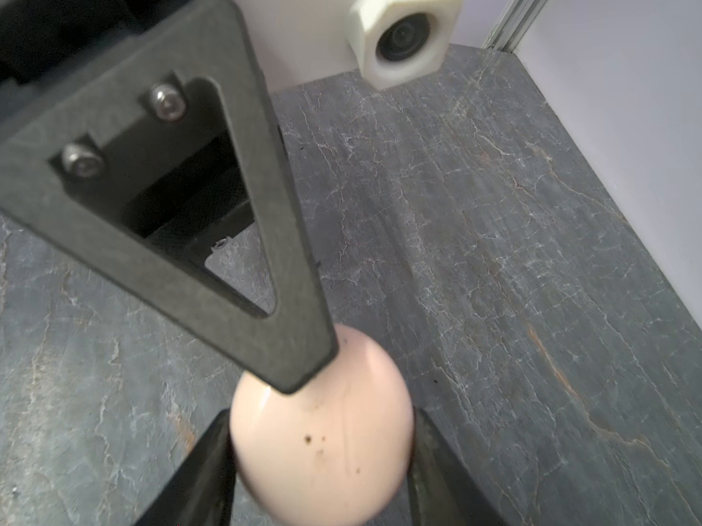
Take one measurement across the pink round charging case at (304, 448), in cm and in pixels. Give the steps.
Actual size ≈ 4.8 cm
Edges: (242, 482), (408, 392)
Apparent size = √((408 − 242)² + (482 − 392)²) = 189 px
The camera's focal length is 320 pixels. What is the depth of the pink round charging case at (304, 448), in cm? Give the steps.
Distance from the camera = focal length × actual size / apparent size = 320 × 4.8 / 189 = 8.1 cm
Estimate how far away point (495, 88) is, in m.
0.448
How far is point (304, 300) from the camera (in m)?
0.072
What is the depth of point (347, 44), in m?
0.099
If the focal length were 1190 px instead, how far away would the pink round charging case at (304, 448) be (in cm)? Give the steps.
Distance from the camera = focal length × actual size / apparent size = 1190 × 4.8 / 189 = 30.2 cm
